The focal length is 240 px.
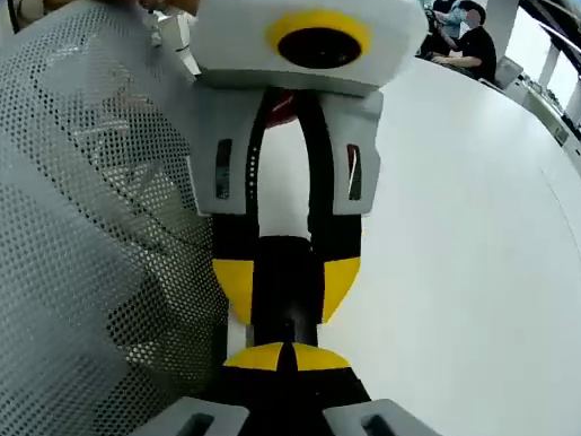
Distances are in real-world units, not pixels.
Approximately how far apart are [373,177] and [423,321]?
0.114 metres

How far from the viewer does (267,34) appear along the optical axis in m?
0.050

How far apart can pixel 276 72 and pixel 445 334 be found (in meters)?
0.196

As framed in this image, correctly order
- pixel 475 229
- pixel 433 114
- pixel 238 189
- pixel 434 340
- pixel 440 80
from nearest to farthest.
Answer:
pixel 238 189
pixel 434 340
pixel 475 229
pixel 433 114
pixel 440 80

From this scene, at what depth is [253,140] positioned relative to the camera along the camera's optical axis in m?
0.107

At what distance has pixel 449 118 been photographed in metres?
0.316

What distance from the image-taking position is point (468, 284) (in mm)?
158

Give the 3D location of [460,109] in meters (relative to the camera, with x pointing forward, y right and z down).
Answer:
(0.351, 0.343, -0.228)

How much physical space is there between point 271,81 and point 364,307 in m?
0.147

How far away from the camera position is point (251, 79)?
0.275ft

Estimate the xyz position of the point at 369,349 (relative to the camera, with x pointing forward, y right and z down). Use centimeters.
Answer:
(13.4, 5.3, 8.6)

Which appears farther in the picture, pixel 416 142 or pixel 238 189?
pixel 416 142

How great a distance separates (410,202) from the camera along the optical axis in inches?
8.03

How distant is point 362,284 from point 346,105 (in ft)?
0.390

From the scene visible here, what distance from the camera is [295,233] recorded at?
183 mm

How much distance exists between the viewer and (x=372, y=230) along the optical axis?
7.30 inches

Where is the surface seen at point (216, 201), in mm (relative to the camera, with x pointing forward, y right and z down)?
(110, -36, -8)

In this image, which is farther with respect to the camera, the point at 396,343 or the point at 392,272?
the point at 392,272

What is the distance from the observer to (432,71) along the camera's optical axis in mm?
477

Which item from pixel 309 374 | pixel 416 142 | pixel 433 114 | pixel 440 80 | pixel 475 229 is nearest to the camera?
pixel 309 374

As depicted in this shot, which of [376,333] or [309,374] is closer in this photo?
[309,374]

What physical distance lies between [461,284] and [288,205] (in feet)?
0.549

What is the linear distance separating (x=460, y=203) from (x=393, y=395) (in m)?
0.200
